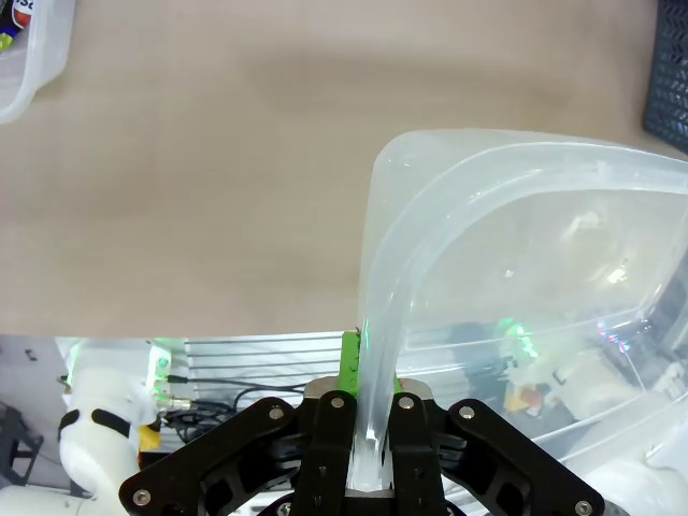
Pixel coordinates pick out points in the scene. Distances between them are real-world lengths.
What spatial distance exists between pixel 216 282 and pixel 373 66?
0.852ft

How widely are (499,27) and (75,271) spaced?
48.9 centimetres

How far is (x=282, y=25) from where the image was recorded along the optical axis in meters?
0.271

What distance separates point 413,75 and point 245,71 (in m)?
0.147

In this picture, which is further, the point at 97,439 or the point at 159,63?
the point at 97,439

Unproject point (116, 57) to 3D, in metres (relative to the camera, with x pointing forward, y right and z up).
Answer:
(0.248, -0.186, 0.168)

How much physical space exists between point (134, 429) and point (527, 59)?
65.1cm

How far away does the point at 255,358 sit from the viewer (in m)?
0.650

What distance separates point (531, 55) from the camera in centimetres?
32.5

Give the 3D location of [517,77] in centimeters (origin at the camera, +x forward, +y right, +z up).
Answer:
(33.6, 17.6, 18.8)

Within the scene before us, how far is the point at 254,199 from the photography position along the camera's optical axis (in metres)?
0.350

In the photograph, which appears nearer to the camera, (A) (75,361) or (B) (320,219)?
(B) (320,219)

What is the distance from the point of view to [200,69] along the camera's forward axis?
275 mm

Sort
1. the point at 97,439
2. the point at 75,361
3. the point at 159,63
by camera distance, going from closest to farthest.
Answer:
the point at 159,63 < the point at 97,439 < the point at 75,361

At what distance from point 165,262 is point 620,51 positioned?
0.578 m

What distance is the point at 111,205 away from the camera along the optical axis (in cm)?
31.6

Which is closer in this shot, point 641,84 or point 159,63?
point 159,63

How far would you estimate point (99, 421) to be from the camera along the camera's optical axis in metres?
0.396

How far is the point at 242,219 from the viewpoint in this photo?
0.358m

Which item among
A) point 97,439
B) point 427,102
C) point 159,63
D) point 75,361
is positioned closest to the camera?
point 159,63

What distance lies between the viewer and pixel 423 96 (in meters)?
0.331

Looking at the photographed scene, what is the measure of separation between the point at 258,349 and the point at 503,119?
0.513 metres

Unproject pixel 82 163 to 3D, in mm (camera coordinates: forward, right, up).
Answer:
(287, -235, 90)
